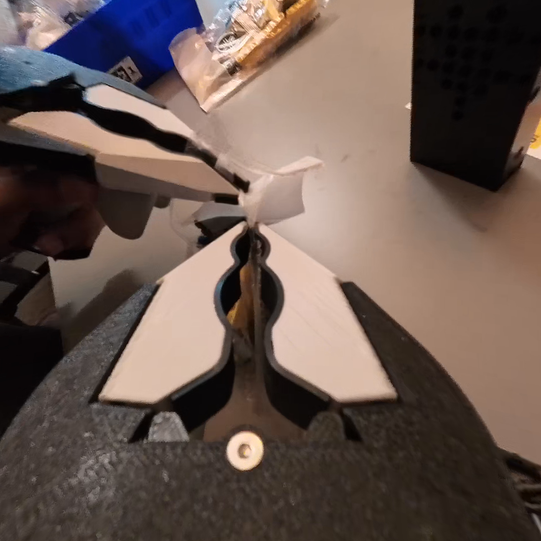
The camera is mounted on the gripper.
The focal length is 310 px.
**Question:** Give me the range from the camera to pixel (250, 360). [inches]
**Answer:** about 7.3 inches

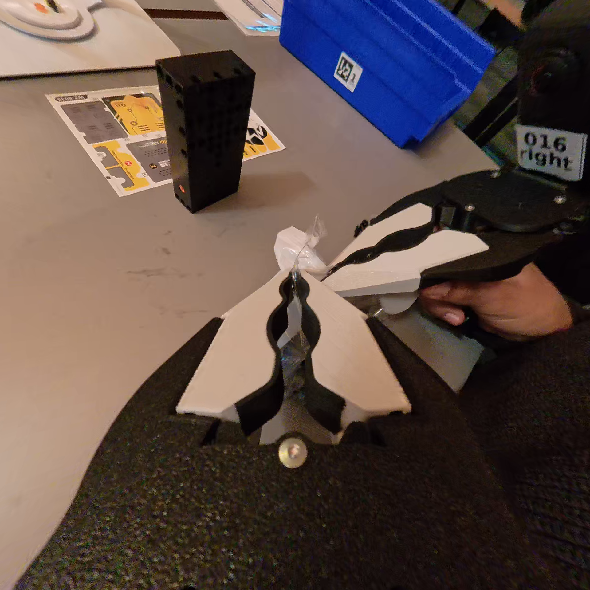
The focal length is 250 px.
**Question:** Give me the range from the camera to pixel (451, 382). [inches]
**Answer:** about 9.8 inches

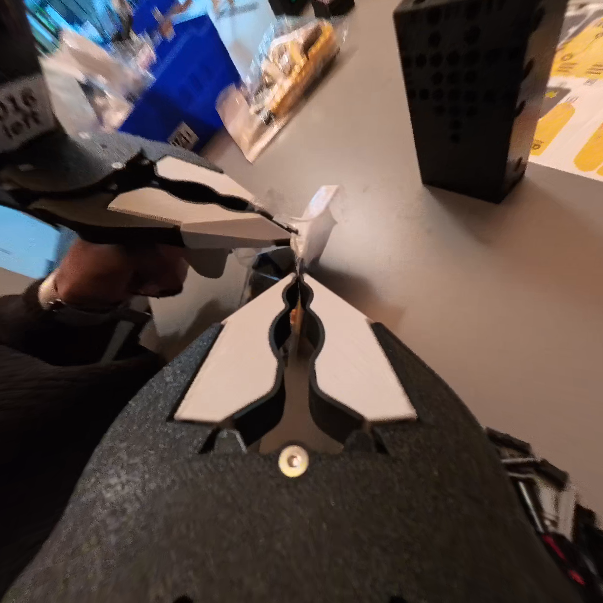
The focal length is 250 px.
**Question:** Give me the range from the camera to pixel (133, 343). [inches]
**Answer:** about 17.6 inches

